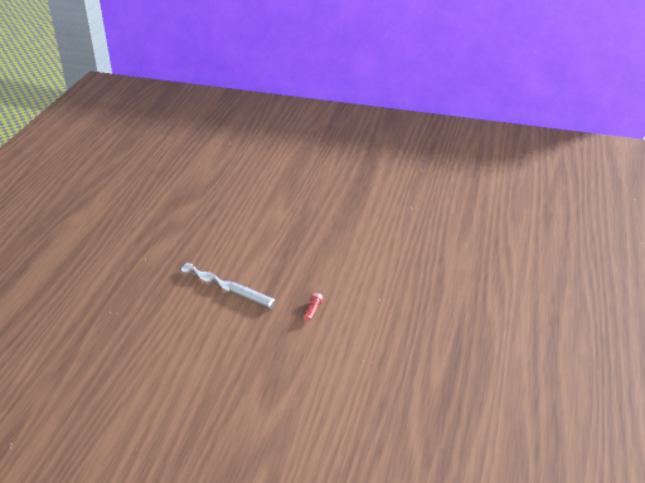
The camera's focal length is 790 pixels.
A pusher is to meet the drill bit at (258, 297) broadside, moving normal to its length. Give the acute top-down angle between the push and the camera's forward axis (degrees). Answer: 32°
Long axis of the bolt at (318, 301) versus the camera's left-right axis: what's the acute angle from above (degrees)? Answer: 72°
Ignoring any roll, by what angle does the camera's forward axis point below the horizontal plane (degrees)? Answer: 37°
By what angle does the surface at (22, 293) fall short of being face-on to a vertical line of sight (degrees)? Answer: 0°
